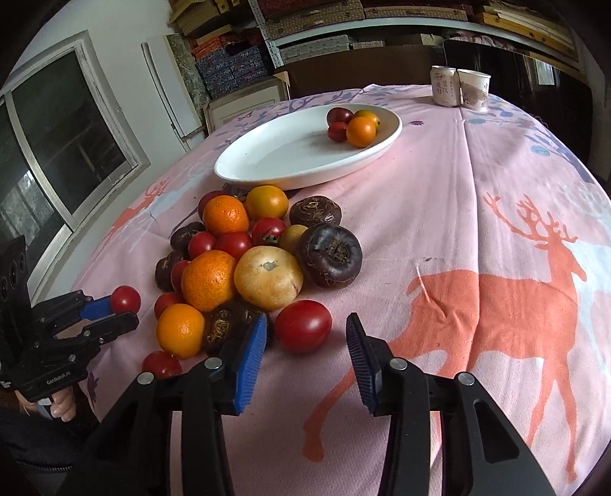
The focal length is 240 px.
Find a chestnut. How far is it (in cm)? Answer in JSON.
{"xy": [329, 253], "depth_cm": 13.8}
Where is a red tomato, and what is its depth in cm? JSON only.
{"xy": [302, 326], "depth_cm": 11.8}
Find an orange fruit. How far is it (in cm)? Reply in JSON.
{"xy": [181, 324], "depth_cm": 12.8}
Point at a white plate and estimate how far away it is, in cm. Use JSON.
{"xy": [289, 152], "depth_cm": 31.2}
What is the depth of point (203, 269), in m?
0.142
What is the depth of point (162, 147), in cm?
115.7
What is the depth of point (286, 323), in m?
0.121
